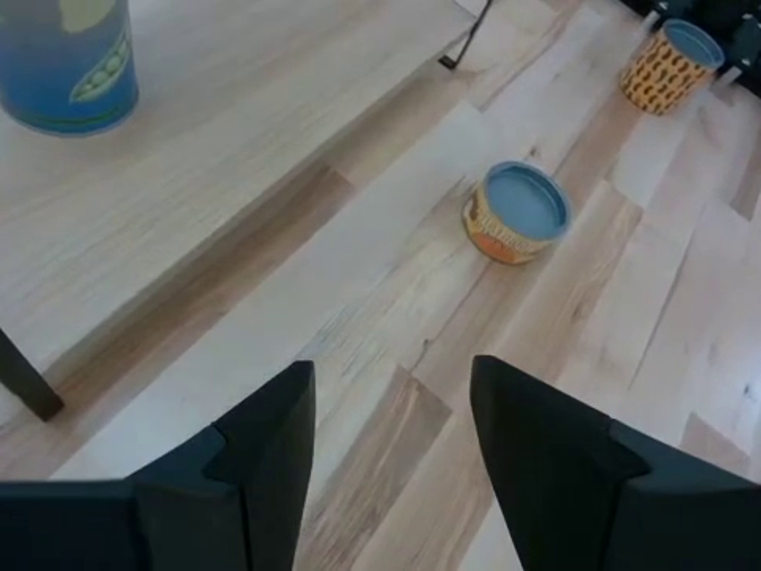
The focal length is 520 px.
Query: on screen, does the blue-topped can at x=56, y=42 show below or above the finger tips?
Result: Above.
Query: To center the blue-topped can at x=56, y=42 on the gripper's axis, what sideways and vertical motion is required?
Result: Left: 13.0 cm, up: 8.1 cm.
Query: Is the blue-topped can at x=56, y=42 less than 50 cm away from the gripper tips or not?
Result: Yes.
